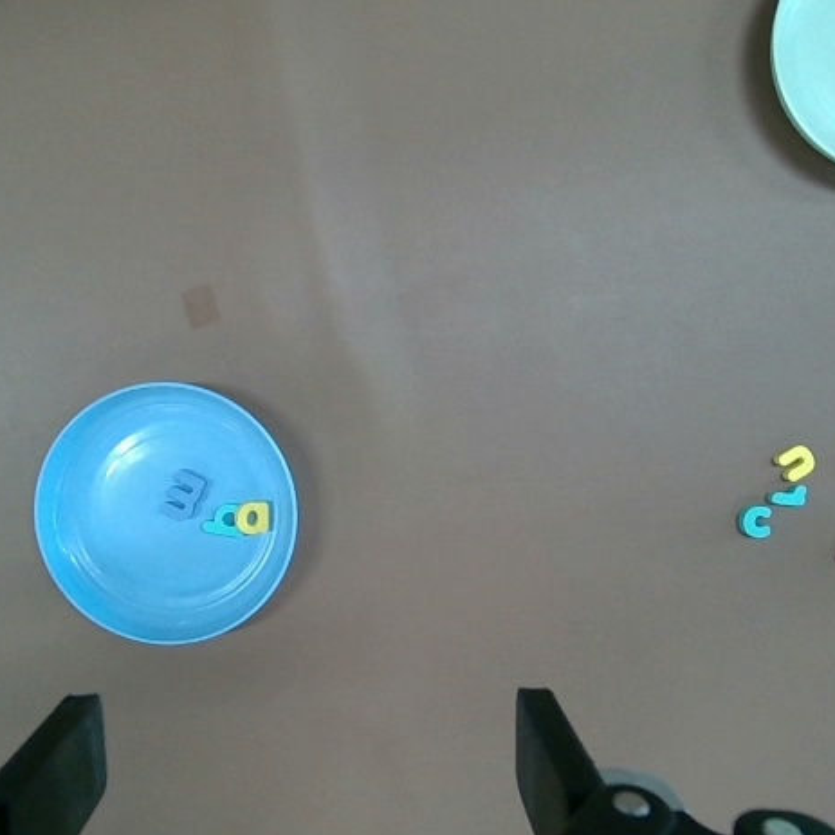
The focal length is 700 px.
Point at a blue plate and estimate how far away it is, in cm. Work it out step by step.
Location: (165, 495)
Opposite edges: (35, 513), (296, 513)
Size in pixels = 296 − 35 = 261 px
Actual size ≈ 19.6 cm
Depth = focal length × actual size ÷ size in pixels = 700 × 19.6 ÷ 261 = 52.6 cm
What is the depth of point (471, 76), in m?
0.522
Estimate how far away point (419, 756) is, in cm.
55.7
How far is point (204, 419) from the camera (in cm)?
53.3
